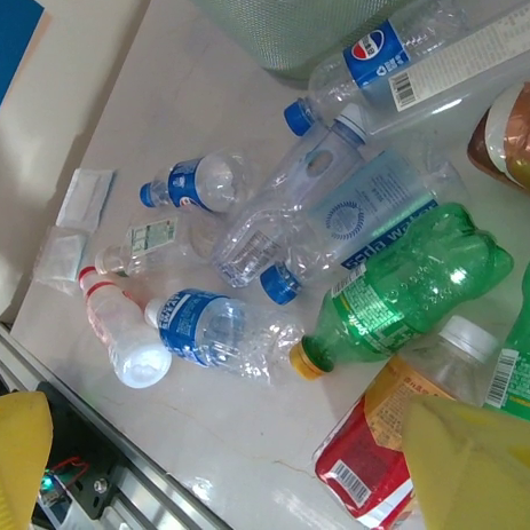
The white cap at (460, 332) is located 8.6 inches from the end effector's fingertips.
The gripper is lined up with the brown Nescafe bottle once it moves 6.8 inches right and 0.6 inches up.
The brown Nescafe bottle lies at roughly 10.0 inches from the camera.
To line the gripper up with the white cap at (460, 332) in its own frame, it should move 5.4 inches right and 3.4 inches down.
